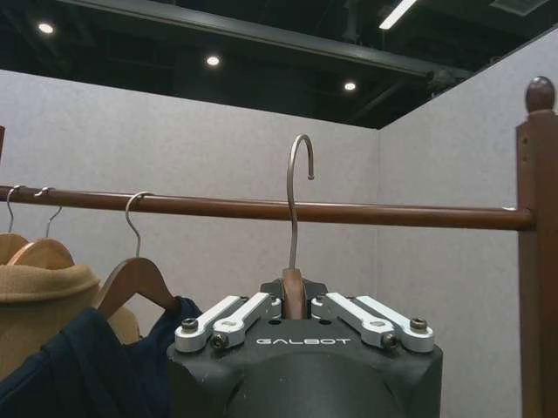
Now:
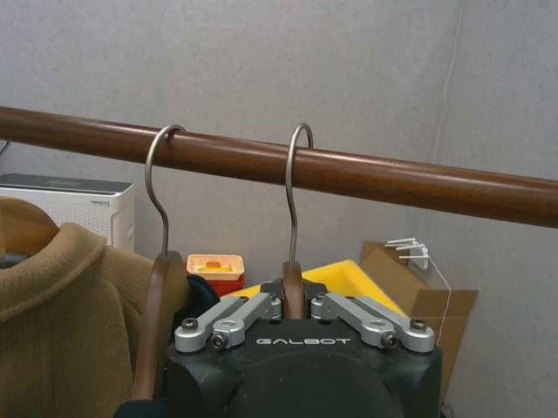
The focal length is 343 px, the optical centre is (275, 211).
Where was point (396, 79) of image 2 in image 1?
[335, 195]
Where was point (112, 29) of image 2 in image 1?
[103, 160]
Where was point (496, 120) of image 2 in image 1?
hidden
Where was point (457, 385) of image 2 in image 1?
out of view
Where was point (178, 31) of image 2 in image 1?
[157, 162]
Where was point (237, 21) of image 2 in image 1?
[205, 154]
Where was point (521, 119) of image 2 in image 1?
hidden
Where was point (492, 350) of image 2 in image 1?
out of view
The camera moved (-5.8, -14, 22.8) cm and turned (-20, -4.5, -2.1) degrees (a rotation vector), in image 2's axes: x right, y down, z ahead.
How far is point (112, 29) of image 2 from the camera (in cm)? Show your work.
Same point in image 1: (103, 160)
Lens distortion: small
With the camera's turn undone = (103, 160) rotated by (20, 4.5, 2.1) degrees = (121, 23)
Shift in x = 121 − 112 = 9 px, too small to triangulate
Depth ≈ 151.5 cm
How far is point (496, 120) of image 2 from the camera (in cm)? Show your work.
Same point in image 1: hidden, so can't triangulate
Depth ≈ 147.7 cm
